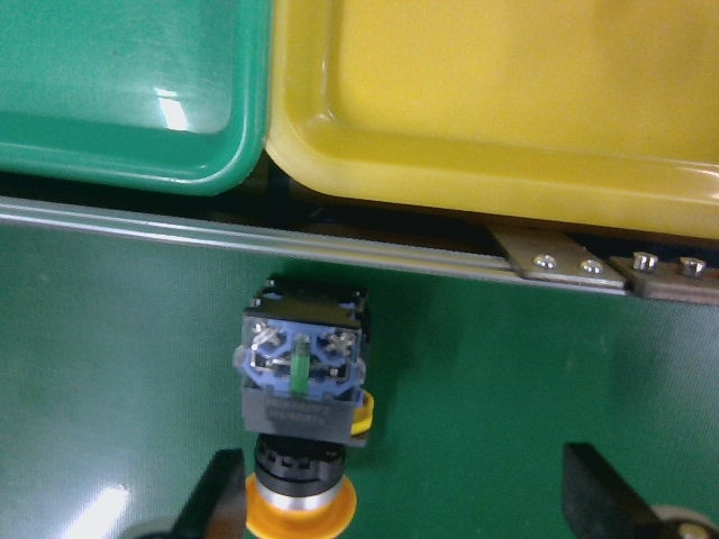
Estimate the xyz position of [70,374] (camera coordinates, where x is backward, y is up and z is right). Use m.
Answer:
(-0.231, -0.047, -0.129)

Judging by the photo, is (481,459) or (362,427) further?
(481,459)

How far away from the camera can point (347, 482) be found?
21.5 cm

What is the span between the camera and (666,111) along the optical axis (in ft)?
0.669

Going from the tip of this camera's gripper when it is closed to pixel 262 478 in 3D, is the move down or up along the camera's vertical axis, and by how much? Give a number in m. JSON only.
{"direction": "down", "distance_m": 0.023}

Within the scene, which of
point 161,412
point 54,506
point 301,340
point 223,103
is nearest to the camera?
point 301,340

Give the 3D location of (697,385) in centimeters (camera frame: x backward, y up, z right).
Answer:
(-21.5, -4.8, 13.8)

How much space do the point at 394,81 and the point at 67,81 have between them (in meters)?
0.135

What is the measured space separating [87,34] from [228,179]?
88 mm

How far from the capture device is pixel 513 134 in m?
0.211

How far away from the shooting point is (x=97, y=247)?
0.749 ft

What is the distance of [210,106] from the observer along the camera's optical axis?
8.39 inches

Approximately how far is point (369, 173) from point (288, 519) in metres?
0.136

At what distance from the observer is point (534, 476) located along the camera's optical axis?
0.230 meters

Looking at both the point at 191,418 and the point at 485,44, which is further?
the point at 191,418

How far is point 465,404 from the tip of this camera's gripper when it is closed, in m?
0.068

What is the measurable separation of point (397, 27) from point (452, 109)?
38 mm

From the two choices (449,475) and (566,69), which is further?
(449,475)

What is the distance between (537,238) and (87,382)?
202mm

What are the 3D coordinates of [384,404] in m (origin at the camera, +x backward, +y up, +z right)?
(-0.226, -0.058, 0.010)

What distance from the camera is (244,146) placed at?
0.191 meters

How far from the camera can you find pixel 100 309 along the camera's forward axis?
22.3 cm

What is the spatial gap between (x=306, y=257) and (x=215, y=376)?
93 millimetres

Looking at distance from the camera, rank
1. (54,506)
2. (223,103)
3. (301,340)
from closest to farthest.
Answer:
1. (301,340)
2. (223,103)
3. (54,506)

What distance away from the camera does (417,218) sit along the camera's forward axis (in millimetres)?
213

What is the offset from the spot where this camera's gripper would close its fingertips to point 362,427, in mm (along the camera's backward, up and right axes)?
(-43, -4, -12)

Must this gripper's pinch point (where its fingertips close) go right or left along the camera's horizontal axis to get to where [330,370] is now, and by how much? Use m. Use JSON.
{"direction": "left", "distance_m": 0.023}
